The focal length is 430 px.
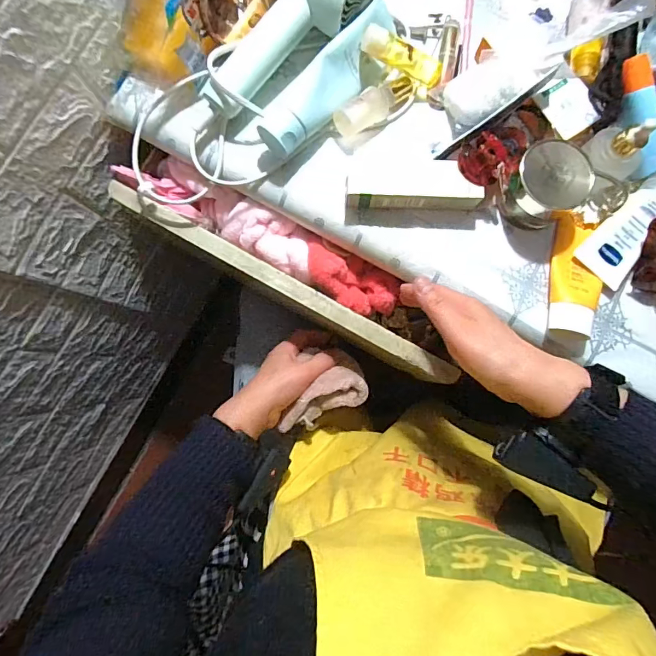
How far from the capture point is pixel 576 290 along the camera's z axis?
0.389 metres

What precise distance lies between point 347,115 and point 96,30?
9.25 inches

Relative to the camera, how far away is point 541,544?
14.00 inches

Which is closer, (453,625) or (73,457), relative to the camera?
(453,625)

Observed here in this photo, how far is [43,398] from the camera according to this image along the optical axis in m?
0.621

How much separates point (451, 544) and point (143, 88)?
490mm

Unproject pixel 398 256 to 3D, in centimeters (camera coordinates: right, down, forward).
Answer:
(7.0, -7.1, 41.4)

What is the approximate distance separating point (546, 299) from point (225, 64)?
36.6cm

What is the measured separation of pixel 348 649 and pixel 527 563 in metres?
0.132

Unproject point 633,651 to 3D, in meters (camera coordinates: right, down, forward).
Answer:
(0.142, 0.149, 0.196)

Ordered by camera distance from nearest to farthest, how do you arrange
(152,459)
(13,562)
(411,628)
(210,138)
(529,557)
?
(411,628)
(529,557)
(210,138)
(13,562)
(152,459)

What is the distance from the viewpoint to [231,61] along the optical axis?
15.11 inches

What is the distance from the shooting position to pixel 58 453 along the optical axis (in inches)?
29.49

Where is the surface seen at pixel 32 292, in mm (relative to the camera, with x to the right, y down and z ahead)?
(-320, -40, 491)

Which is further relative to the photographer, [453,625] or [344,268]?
[344,268]

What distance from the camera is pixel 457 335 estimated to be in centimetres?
31.8

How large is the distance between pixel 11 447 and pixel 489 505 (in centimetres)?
61.3

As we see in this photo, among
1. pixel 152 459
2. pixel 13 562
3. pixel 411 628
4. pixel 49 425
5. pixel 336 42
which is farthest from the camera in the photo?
pixel 152 459

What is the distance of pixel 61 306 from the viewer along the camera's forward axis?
55.0 centimetres

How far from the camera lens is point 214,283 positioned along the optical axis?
0.987 metres

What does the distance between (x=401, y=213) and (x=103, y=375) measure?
0.588 m

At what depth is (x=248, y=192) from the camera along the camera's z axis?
0.433m
